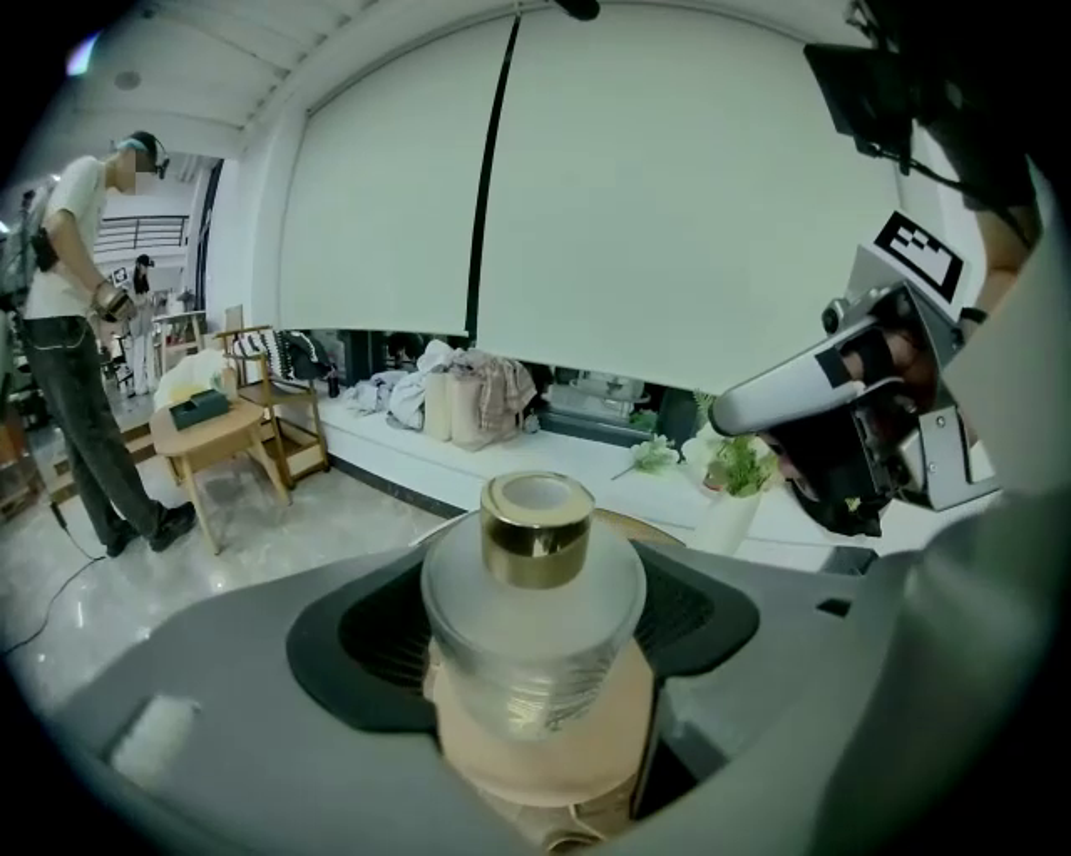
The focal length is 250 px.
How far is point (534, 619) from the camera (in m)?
0.071
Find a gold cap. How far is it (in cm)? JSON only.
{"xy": [526, 530], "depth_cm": 7.1}
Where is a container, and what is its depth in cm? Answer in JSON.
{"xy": [532, 589], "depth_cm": 7.7}
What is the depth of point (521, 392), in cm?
89.8
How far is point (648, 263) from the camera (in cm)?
70.1
